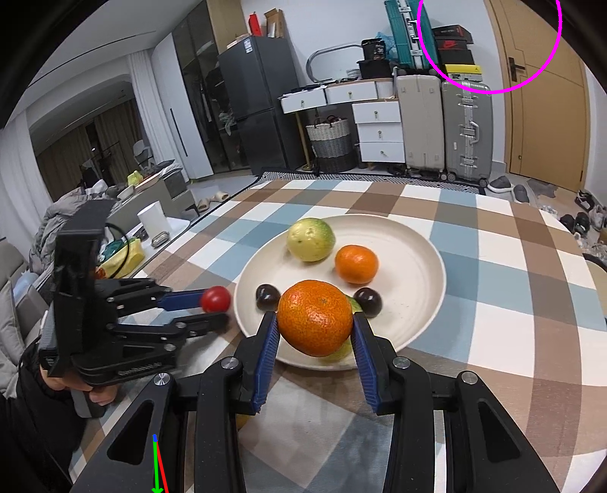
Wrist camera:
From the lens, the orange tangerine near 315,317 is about 0.112 m away.
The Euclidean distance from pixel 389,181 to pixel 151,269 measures 1.739 m.
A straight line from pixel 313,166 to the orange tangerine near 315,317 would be 2.324 m long.
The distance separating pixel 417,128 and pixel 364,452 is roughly 1.930 m.
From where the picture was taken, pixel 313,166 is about 2.213 m away.
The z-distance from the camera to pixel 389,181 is 1.704 m.
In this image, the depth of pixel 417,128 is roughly 1.453 m.
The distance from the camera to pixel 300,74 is 1.905 m.
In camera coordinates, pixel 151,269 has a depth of 0.380 m.
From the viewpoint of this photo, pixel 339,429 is 0.137 m away.
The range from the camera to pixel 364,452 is 0.119 m.
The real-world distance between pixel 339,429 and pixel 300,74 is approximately 2.796 m.
